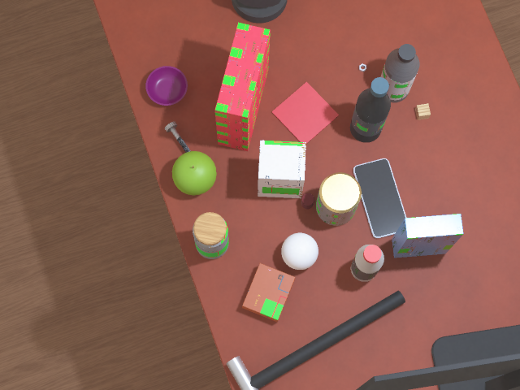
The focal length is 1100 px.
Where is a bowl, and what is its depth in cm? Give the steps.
Location: (166, 85)
Edge pixels: (148, 76), (184, 94)
Size in the image = sqrt((184 - 148)**2 + (94 - 76)**2) = 40 px
Actual size ~ 7.7 cm
Distance from the camera = focal length * actual size / size in the image = 1100 * 7.7 / 40 = 211.8 cm
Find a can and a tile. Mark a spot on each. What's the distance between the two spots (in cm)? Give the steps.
Can: at (338, 198), depth ~ 191.8 cm
Tile: at (305, 113), depth ~ 206.7 cm
Offset across the image ~ 16.9 cm
Depth offset = 206.7 - 191.8 = 14.9 cm
Distance = sqrt(offset across the image**2 + depth offset**2) = sqrt(16.9**2 + 14.9**2) = 22.5 cm
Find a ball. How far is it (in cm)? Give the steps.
Location: (300, 251)
Edge pixels: (281, 251), (318, 251)
Size in the image = 318 - 281 = 37 px
Actual size ~ 6.5 cm
Distance from the camera = focal length * actual size / size in the image = 1100 * 6.5 / 37 = 193.2 cm
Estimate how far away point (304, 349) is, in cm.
193.9
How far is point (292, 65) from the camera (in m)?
2.095
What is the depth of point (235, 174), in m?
2.041
